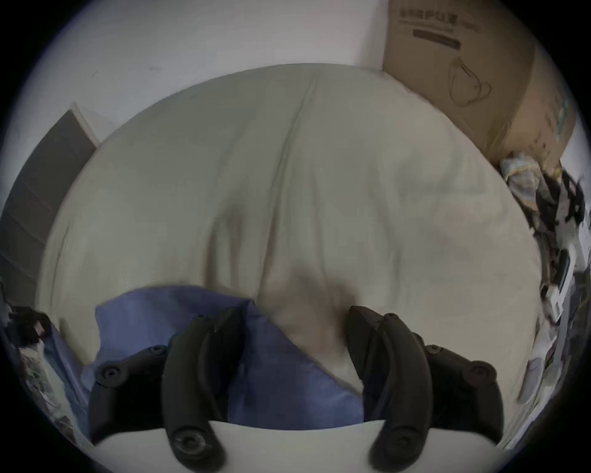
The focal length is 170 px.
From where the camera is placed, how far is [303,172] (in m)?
0.144

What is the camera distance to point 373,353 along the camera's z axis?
0.219 ft

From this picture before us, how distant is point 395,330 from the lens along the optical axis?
0.213 ft

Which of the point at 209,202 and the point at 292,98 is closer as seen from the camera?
the point at 209,202

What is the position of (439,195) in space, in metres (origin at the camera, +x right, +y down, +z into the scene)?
(0.143, -0.041, 0.132)

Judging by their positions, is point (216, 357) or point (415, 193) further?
point (415, 193)

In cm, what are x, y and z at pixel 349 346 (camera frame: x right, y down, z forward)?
(3.1, 6.4, 8.6)

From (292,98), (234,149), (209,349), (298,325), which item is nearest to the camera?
(209,349)

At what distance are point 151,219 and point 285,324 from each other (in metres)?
0.158

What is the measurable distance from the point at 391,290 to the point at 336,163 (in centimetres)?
11.6

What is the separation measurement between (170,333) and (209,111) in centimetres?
34.1

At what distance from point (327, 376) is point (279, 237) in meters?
0.094

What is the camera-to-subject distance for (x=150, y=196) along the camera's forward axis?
15.1cm

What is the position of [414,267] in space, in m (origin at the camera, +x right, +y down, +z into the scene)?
(0.085, 0.022, 0.104)

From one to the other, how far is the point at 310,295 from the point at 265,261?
3.6cm

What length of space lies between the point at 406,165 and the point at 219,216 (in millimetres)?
185

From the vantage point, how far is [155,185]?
15.8 cm

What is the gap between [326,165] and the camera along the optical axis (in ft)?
0.484

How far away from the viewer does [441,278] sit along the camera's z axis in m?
0.099

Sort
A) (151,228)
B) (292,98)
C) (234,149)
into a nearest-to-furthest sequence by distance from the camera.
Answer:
(151,228)
(234,149)
(292,98)

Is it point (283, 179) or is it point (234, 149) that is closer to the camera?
point (283, 179)

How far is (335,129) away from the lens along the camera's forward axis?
0.177 metres

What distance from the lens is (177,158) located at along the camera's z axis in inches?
6.97
